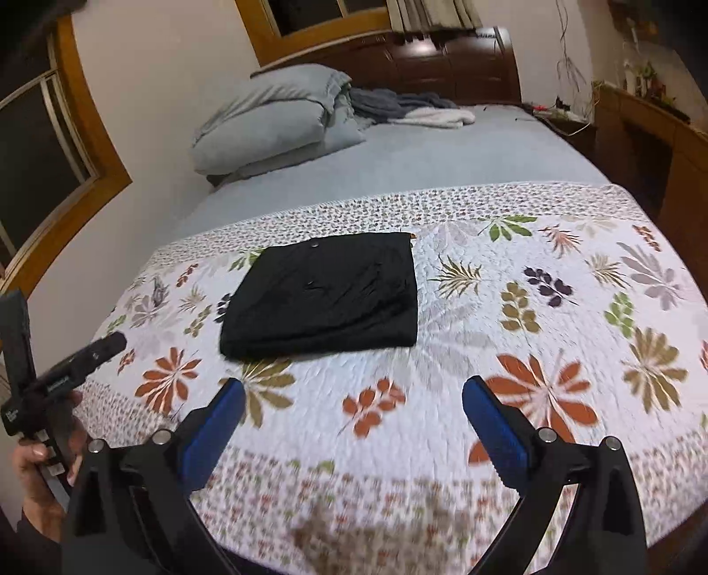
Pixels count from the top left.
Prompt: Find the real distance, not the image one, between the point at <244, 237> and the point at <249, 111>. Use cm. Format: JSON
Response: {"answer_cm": 70.9}

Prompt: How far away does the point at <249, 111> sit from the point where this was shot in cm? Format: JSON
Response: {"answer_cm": 91.6}

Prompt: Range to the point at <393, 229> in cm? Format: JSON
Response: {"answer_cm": 54.0}

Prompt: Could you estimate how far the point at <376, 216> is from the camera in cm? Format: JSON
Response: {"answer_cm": 59.1}

